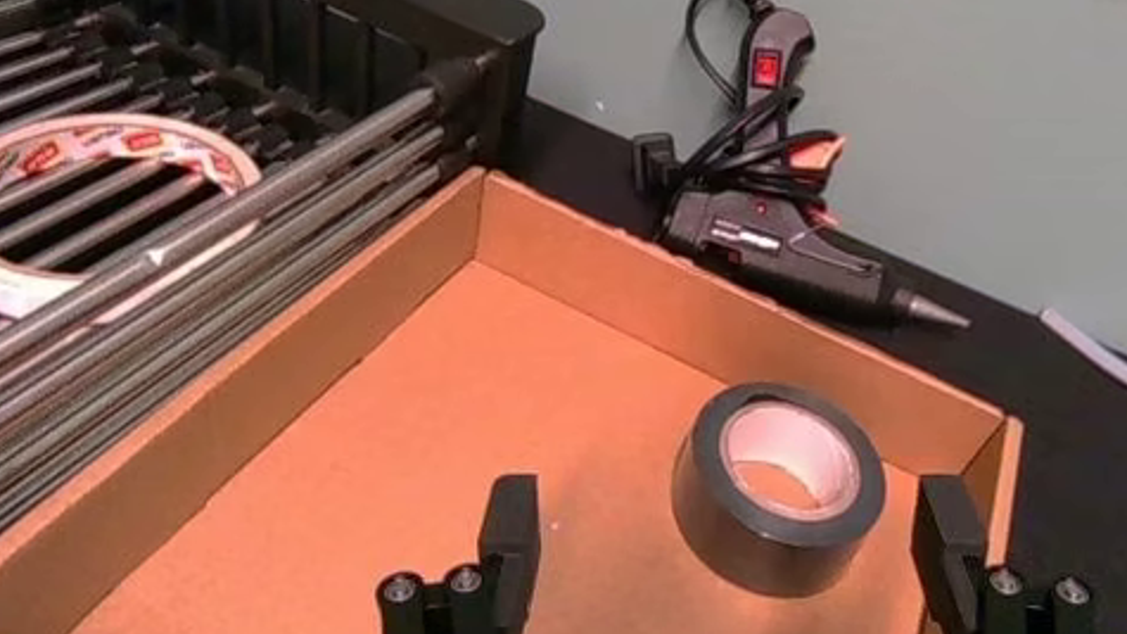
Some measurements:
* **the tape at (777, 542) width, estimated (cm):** 5.6
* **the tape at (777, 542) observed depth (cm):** 25.0
